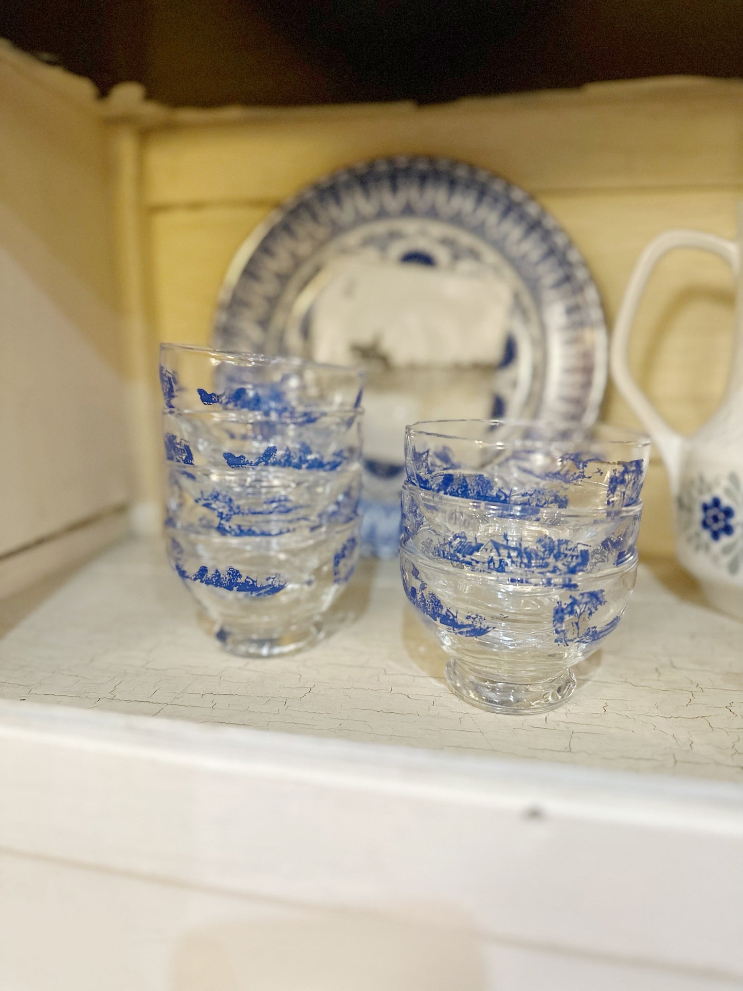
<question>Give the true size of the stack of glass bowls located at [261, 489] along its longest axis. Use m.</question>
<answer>0.138 meters</answer>
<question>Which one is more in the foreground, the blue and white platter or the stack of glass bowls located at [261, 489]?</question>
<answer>The stack of glass bowls</answer>
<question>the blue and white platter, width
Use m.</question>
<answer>0.230 meters</answer>
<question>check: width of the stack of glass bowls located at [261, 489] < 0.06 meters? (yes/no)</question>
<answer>No</answer>
